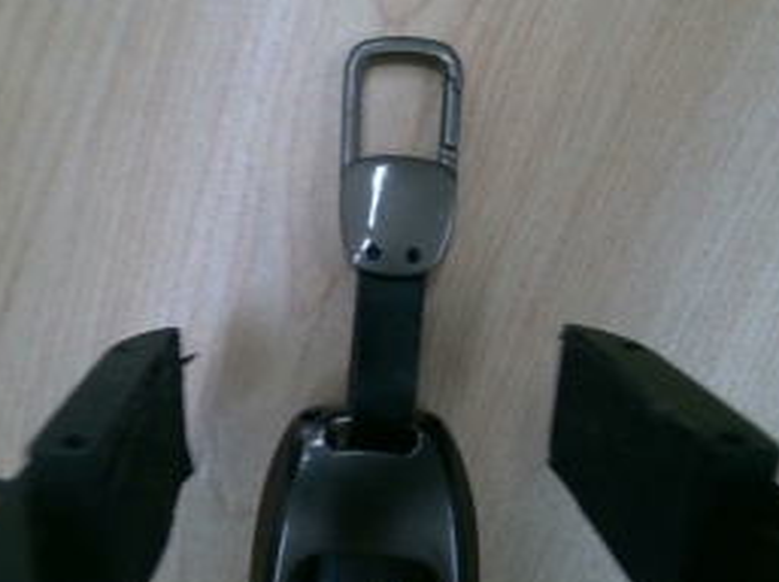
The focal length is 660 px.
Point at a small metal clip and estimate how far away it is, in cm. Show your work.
Position in the image: (398, 189)
Opposite edges: (392, 274), (406, 38)
Apparent span = sqrt((406 - 392)**2 + (274 - 38)**2) = 236 px
Real span ~ 4.3 cm
Distance from the camera = focal length * real span / apparent span = 660 * 4.3 / 236 = 12.0 cm
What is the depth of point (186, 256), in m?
0.127
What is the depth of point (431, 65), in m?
0.121
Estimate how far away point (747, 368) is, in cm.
12.2
